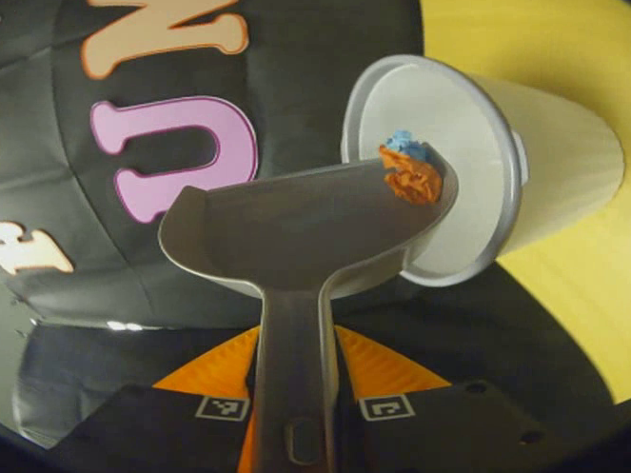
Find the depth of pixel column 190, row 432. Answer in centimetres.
5.3 centimetres.
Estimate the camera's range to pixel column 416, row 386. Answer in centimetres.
8.4 centimetres.
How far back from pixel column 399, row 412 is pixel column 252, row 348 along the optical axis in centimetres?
5.2 centimetres.
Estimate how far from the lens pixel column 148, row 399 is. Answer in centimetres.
6.3 centimetres.
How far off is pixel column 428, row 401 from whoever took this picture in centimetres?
6.6 centimetres.
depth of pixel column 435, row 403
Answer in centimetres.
6.5 centimetres.
